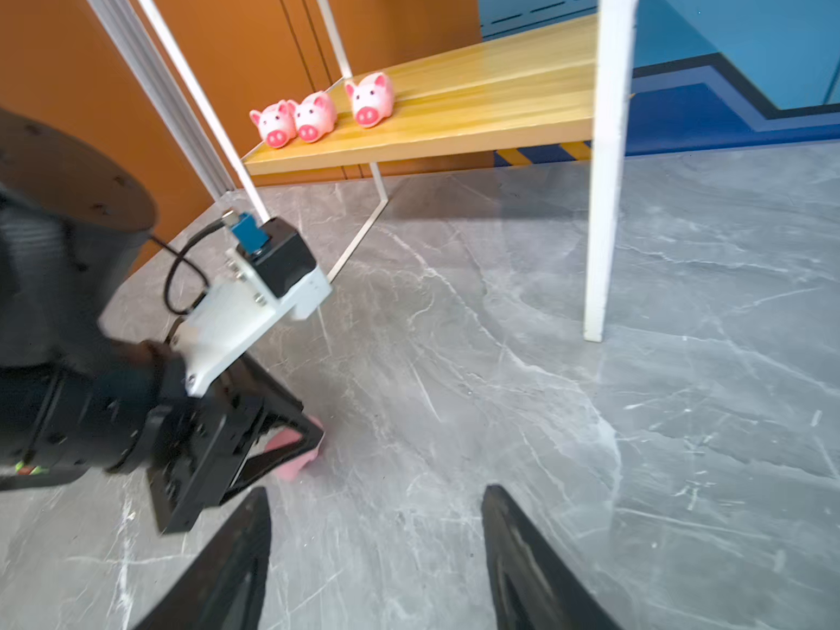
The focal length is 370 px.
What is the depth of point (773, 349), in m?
0.24
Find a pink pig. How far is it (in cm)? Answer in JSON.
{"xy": [372, 96], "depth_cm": 26.8}
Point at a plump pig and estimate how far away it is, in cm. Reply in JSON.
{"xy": [314, 114], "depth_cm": 28.9}
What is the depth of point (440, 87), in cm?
29.9
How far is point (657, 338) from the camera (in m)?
0.27
